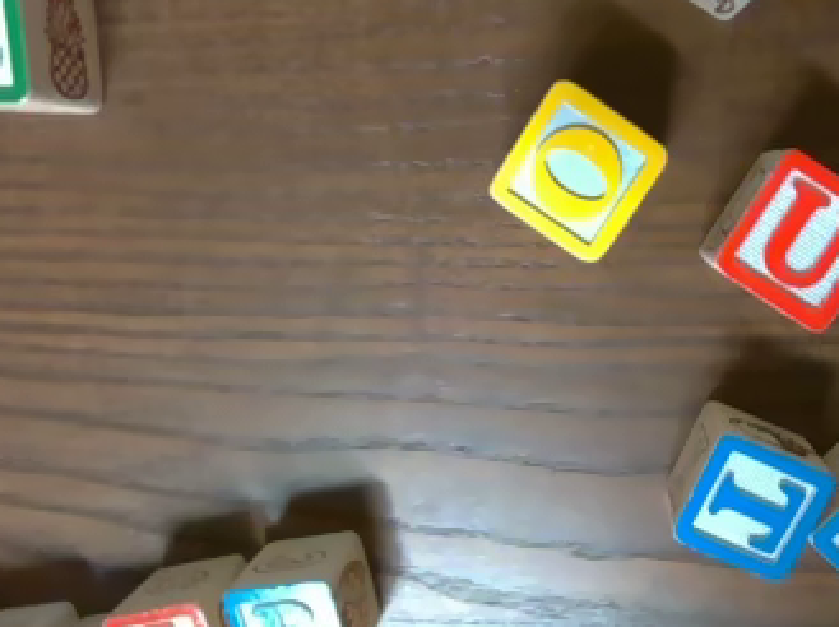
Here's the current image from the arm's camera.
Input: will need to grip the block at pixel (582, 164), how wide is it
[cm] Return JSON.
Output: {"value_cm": 3.0}
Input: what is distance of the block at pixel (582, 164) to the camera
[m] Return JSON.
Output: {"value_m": 0.180}
